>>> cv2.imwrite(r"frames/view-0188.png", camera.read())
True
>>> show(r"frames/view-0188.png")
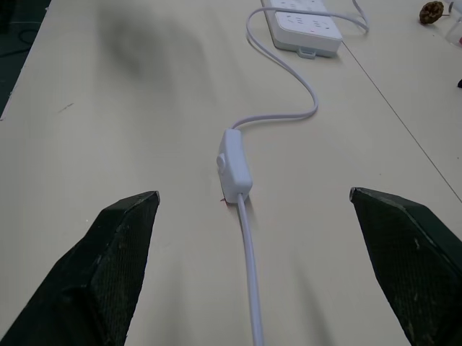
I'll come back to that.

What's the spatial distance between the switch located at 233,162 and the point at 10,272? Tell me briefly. Somewhere around 14.7 cm.
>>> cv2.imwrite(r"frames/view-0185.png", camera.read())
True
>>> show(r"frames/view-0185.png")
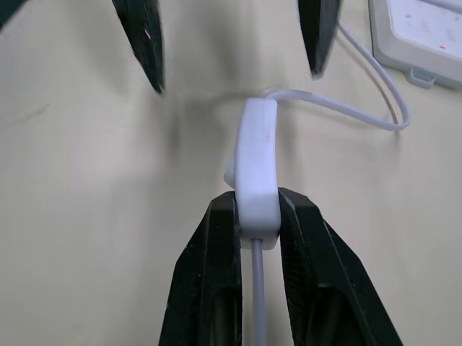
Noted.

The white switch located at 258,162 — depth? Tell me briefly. The white switch located at 258,162 sits about 9.1 cm away.
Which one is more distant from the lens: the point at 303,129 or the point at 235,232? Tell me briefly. The point at 303,129 lies farther out.
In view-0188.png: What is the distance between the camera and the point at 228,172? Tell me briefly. Roughly 20.2 cm.
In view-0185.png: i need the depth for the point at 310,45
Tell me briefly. About 11.6 cm.
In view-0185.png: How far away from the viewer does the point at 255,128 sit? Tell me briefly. The depth is 9.8 cm.
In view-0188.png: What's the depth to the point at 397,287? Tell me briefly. Approximately 7.5 cm.
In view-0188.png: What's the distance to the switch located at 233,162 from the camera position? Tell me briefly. That's 20.3 cm.
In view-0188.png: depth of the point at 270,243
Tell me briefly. Maybe 20.0 cm.
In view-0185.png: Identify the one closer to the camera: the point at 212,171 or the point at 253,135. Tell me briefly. The point at 253,135 is nearer the lens.
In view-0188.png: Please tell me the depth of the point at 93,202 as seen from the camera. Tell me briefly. It's 19.1 cm away.
